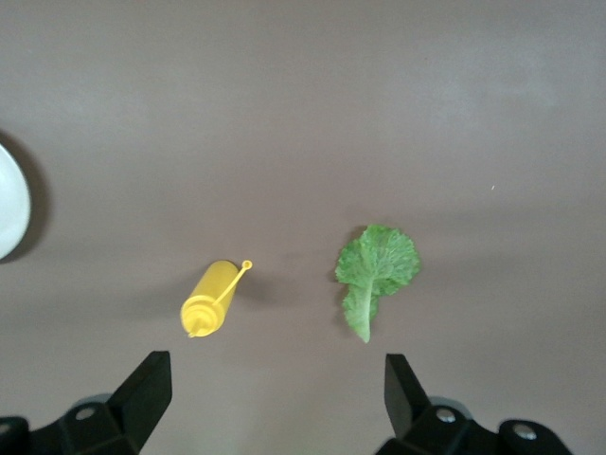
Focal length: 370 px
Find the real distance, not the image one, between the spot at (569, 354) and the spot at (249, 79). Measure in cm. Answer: 67.3
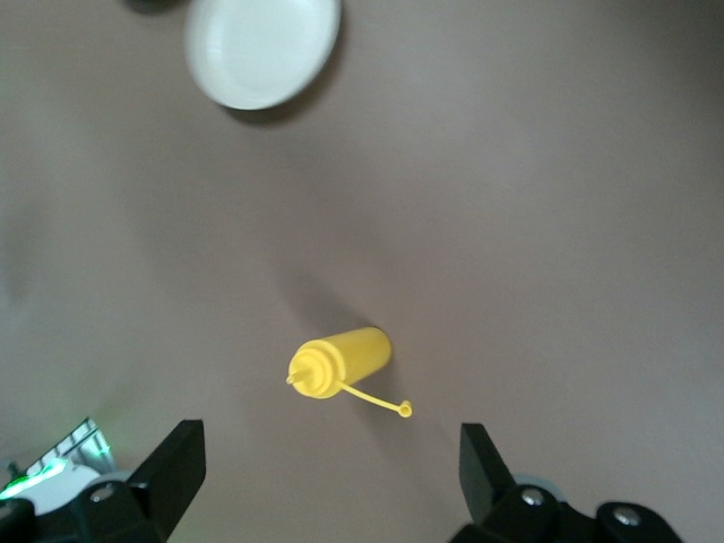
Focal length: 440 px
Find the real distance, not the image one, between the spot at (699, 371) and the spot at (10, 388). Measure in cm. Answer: 92.1
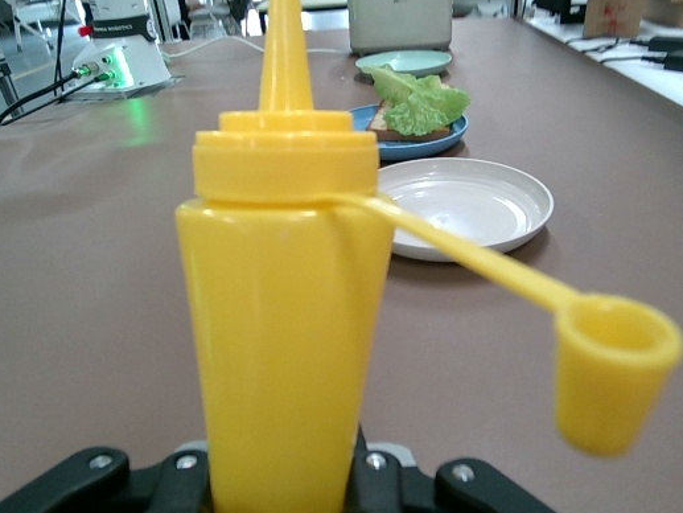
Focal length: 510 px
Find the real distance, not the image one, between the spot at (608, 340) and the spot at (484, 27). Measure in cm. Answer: 162.7
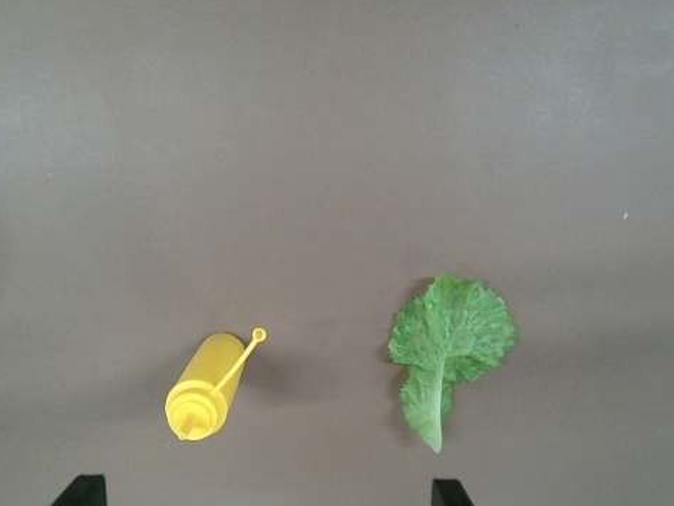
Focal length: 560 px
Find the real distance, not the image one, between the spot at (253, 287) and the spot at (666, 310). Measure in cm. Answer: 41.8
